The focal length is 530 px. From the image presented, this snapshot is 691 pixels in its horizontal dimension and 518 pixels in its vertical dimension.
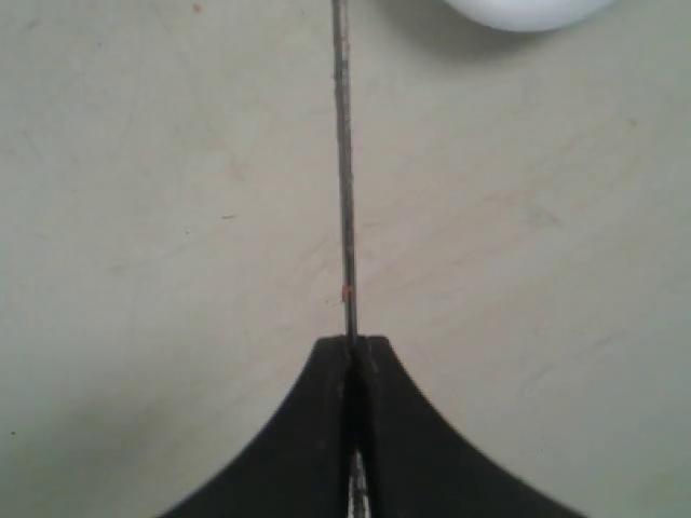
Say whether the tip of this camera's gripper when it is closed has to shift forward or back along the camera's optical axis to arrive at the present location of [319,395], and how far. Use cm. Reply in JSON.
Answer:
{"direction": "back", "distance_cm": 3.0}

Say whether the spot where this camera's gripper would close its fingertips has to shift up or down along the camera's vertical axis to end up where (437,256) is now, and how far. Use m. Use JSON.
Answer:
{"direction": "up", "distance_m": 0.025}

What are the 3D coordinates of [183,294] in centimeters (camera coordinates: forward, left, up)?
(19.3, 5.8, -2.1)

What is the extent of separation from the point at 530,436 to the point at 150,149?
16.5 centimetres

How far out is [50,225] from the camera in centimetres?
19.0

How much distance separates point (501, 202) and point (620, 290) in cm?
4.7

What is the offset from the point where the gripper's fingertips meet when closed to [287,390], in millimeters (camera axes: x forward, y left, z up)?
(82, 23, -27)

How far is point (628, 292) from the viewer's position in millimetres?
167

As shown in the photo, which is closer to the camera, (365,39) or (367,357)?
(367,357)

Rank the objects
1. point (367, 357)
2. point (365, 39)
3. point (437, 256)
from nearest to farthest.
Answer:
point (367, 357) < point (365, 39) < point (437, 256)

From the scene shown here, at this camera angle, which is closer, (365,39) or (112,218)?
(365,39)

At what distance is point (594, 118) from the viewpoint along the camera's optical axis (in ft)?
0.49

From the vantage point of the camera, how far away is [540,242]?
16.5cm

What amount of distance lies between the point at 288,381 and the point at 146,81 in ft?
0.38

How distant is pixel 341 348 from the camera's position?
108 millimetres

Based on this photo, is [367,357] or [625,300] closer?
[367,357]

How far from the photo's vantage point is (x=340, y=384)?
0.09 meters

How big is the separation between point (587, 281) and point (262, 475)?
5.25 inches

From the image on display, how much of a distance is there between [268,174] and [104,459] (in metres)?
0.15

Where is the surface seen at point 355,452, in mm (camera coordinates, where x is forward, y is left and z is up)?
(112, -3, -46)

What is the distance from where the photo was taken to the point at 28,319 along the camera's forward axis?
20.8 centimetres

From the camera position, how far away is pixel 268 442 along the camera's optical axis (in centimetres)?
7.6

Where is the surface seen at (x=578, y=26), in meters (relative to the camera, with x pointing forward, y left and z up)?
(0.142, -0.062, 0.055)

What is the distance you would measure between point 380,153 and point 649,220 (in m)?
0.08

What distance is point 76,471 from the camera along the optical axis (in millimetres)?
235

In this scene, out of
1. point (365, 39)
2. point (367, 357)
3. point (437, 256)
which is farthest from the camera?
point (437, 256)

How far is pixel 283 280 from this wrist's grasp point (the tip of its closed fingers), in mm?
70
